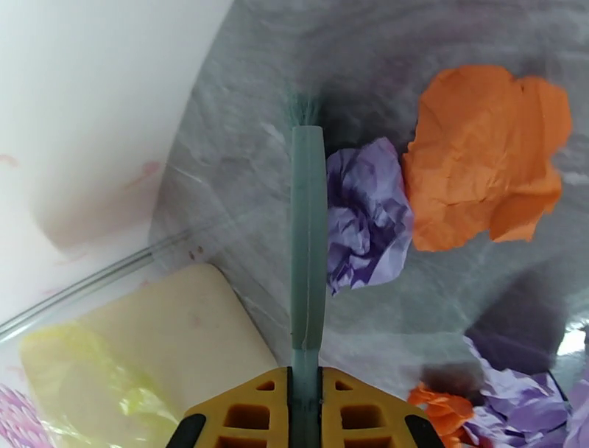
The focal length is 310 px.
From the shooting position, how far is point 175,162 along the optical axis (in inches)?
12.92

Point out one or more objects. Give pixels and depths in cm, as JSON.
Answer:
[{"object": "brush", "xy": [307, 243], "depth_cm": 7.7}]

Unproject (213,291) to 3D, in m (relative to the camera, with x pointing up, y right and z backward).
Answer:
(-0.072, -0.097, -0.325)

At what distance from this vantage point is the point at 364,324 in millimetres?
198

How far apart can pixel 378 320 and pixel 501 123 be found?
140 mm

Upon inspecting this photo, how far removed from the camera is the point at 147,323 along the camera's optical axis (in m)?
0.267

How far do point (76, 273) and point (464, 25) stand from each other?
0.690 m

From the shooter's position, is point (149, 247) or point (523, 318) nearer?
point (523, 318)

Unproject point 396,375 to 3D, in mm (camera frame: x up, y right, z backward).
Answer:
(-106, 66, -193)

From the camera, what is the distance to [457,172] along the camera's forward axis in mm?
103

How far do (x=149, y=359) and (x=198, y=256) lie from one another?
167 mm

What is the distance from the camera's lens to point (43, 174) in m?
0.202

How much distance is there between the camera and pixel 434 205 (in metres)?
0.115

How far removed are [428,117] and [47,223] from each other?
0.400 meters

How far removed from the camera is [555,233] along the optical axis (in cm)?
9.1

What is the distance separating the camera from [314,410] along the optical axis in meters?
0.071

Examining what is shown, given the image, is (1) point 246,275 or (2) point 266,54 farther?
(1) point 246,275

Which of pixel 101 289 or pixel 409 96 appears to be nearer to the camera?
pixel 409 96
